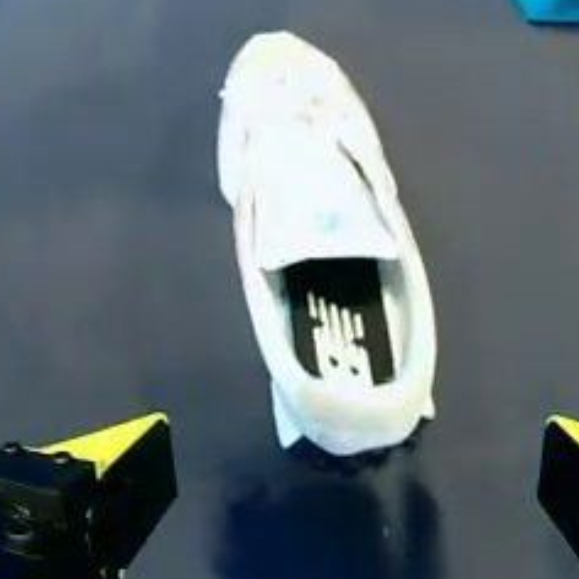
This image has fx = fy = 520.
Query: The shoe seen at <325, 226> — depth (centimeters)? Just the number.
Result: 24.1
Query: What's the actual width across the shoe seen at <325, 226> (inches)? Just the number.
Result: 3.4
